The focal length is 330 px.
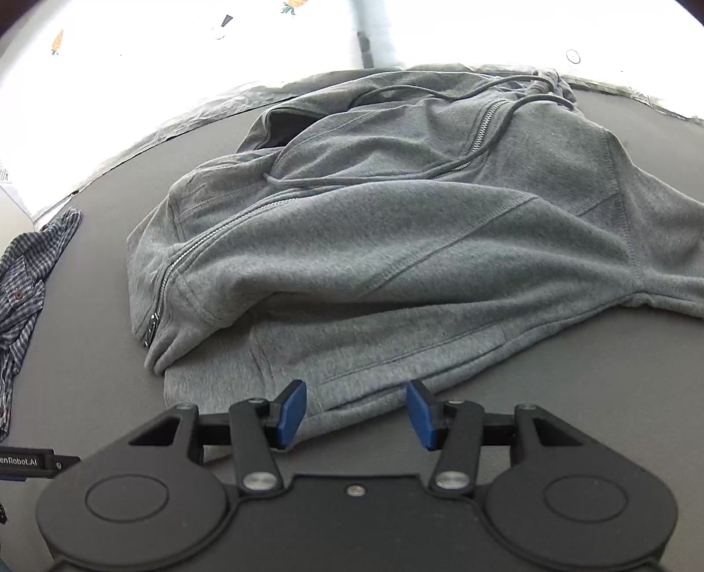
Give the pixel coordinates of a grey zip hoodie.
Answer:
(396, 247)

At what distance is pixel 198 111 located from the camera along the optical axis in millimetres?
451

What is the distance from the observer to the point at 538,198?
18.6 centimetres

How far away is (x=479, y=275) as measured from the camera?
0.589ft

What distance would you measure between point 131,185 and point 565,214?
0.56 meters

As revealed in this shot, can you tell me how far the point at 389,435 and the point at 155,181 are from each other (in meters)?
0.46

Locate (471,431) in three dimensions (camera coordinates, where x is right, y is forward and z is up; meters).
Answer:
(0.028, 0.075, -0.032)

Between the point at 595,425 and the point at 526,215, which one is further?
the point at 526,215

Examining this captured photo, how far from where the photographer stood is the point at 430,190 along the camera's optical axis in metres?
0.19

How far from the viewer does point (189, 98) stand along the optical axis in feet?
1.42

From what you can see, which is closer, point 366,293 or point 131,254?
point 366,293

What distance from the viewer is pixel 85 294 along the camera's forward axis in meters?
0.29

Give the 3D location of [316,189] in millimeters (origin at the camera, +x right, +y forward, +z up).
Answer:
(-33, 232, 87)

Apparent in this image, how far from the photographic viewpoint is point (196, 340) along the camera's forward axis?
199 mm

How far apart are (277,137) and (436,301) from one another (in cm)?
26.0

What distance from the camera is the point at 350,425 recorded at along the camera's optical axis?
174 mm

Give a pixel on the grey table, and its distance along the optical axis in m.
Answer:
[88,352], 0.243 m

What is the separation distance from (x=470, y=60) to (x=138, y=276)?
53.4 cm
